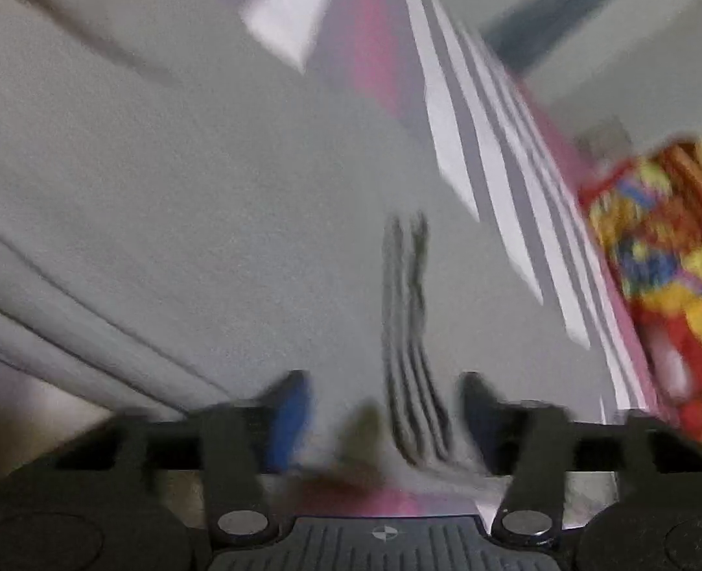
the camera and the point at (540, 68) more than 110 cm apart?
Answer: Yep
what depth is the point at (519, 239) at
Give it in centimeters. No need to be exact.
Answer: It's roughly 48 cm from the lens.
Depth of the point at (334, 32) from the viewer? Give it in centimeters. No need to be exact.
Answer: About 39 cm.
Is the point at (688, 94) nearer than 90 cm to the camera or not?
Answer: Nope
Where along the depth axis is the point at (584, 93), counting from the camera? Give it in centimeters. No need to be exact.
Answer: I'd estimate 194 cm.
